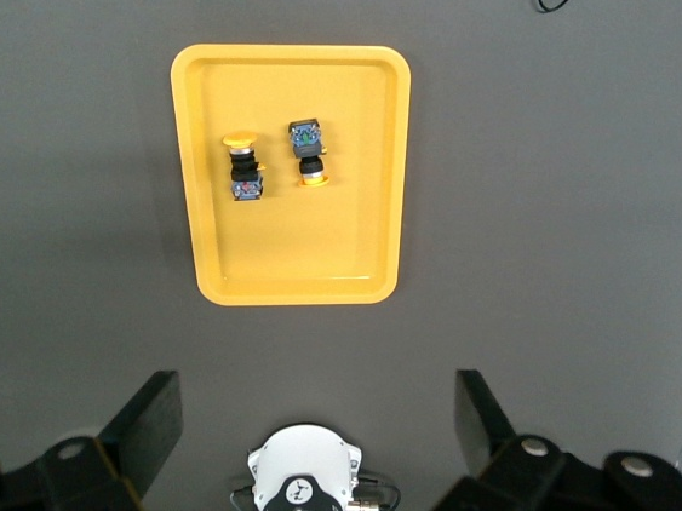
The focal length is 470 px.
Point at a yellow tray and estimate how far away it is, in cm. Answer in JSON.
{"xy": [348, 208], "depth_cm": 62.0}
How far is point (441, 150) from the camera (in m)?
0.594
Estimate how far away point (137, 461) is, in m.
0.120
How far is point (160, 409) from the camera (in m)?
0.134
